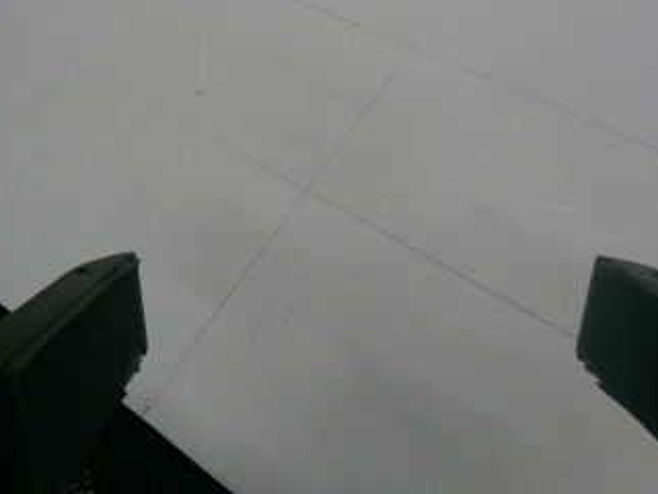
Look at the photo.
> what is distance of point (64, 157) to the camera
207mm
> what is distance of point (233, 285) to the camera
180mm
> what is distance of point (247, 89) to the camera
216mm
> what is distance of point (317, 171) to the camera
197mm
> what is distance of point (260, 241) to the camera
186mm
